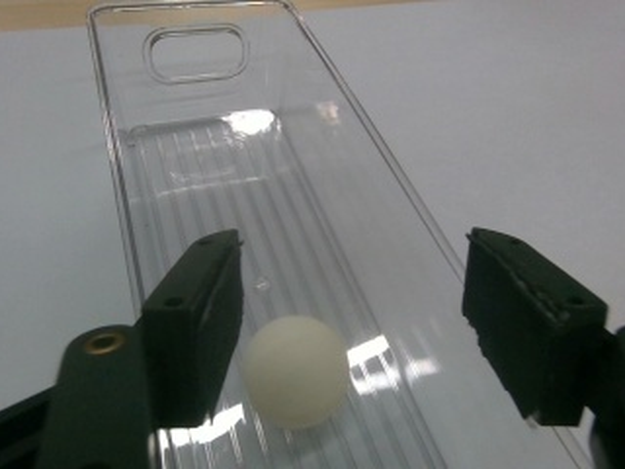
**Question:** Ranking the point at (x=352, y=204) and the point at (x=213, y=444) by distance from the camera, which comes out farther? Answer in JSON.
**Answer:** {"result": "point at (x=352, y=204)"}

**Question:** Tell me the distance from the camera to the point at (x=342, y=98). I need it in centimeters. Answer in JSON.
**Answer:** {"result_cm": 29.8}

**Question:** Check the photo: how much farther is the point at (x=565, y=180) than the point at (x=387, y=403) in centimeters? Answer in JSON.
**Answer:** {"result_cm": 9.9}

